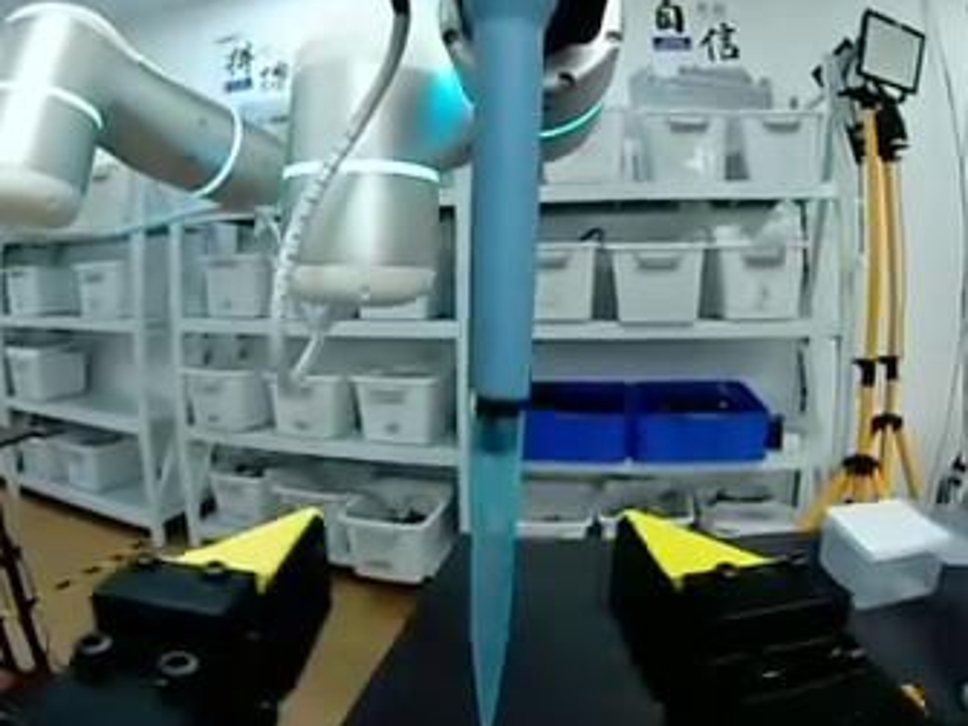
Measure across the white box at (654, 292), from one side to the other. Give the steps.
Physical size ≈ 22.7 cm
Edge pixels: (654, 244), (654, 322)
Size in the image = 322 − 244 = 78 px
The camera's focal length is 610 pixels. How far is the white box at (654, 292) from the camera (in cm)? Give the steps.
Distance = focal length × physical size ÷ size in the image = 610 × 22.7 ÷ 78 = 177.5 cm
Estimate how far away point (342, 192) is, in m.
0.341
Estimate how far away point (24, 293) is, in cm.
243.6
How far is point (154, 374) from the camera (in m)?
2.596
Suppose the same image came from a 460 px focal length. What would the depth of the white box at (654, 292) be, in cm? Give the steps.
Distance = focal length × physical size ÷ size in the image = 460 × 22.7 ÷ 78 = 133.9 cm
